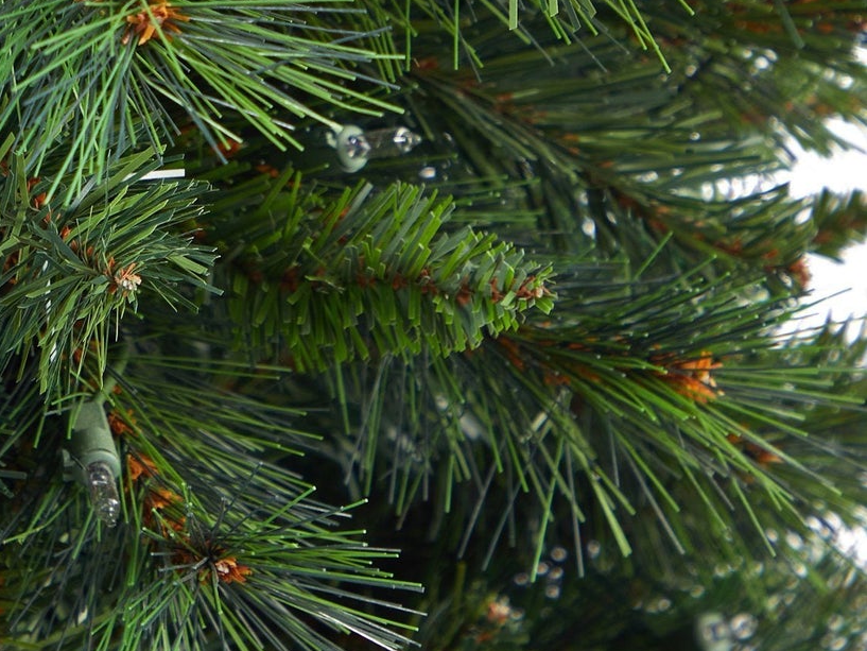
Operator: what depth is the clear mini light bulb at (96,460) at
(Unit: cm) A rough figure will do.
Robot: Approx. 62 centimeters.
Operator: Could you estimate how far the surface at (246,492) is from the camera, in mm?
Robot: Approx. 642 millimeters.
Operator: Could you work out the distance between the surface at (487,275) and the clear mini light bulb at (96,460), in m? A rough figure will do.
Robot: Approx. 0.11 meters.
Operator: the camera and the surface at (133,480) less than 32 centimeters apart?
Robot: No.
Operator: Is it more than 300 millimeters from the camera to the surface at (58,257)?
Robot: Yes.
